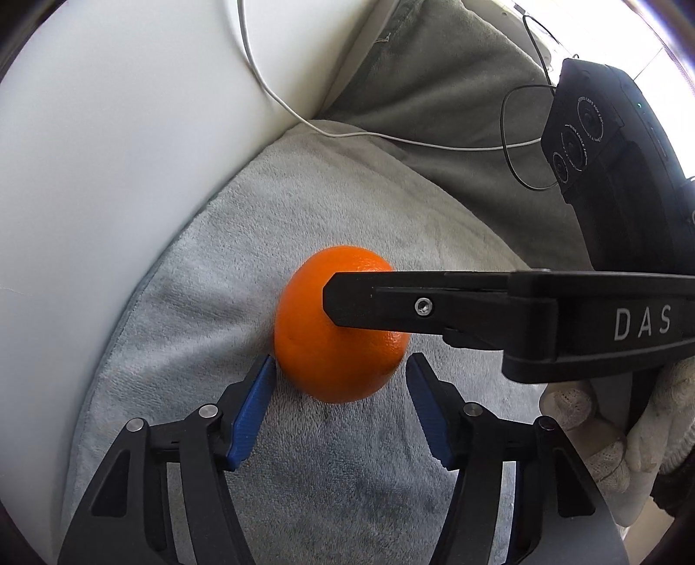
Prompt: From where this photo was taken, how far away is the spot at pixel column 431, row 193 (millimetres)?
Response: 256 mm

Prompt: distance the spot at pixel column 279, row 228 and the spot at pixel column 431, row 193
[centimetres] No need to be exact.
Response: 17 cm

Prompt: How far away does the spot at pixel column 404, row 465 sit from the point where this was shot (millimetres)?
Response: 129 mm

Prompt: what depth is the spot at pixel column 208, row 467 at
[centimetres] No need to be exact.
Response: 5 cm

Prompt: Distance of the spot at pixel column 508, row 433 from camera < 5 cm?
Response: No

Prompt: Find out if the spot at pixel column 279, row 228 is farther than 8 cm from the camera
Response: Yes

